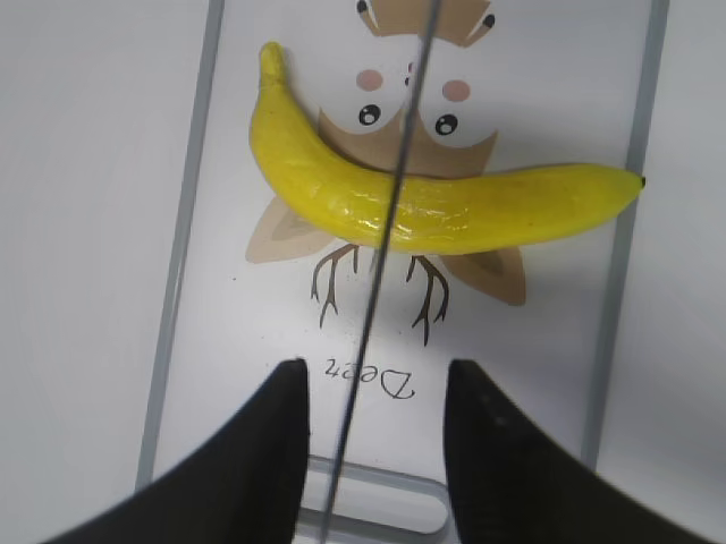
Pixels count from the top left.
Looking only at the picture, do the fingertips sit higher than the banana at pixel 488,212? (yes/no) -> No
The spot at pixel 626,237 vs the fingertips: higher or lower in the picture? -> Higher
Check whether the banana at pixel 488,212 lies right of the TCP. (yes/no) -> Yes
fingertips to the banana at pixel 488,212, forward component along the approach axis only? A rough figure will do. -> Approx. 13 centimeters
